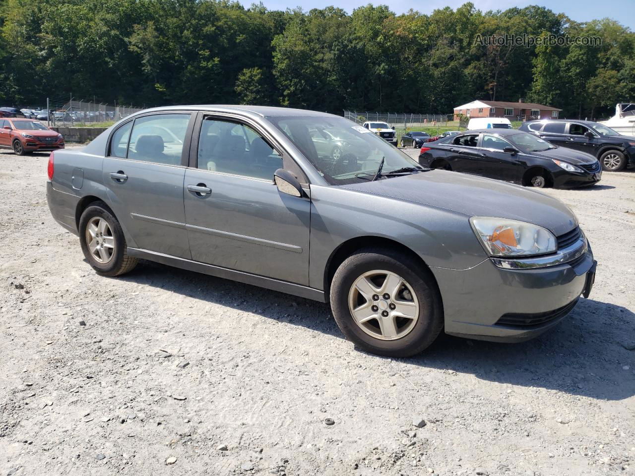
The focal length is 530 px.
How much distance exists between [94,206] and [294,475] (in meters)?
3.65

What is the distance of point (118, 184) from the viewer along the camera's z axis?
4855mm

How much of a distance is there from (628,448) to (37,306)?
439cm

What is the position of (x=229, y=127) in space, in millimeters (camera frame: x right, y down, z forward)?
(-724, -917, 4367)

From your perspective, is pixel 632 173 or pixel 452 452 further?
pixel 632 173

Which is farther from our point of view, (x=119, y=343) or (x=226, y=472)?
(x=119, y=343)

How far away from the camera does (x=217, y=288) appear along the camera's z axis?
16.5 ft

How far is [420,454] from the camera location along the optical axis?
8.53ft

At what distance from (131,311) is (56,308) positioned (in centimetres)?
64

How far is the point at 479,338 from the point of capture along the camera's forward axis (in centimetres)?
336

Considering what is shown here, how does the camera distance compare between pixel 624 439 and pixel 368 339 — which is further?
pixel 368 339

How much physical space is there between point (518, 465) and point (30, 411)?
8.51ft

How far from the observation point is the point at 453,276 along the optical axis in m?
3.29

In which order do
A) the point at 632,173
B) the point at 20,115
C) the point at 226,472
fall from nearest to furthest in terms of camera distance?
the point at 226,472 → the point at 632,173 → the point at 20,115

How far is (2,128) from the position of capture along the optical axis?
71.3 feet

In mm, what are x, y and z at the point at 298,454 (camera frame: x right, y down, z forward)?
(-91, 1067, 2598)

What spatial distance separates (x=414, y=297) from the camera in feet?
11.2

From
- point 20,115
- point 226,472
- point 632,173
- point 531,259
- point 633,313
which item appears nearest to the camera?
point 226,472

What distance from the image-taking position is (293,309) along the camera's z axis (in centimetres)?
453

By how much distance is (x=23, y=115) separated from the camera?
57.6m

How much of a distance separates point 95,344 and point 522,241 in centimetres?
300

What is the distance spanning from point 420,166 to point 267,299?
1804 millimetres

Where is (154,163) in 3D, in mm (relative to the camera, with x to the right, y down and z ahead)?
(-1451, -663, 4688)
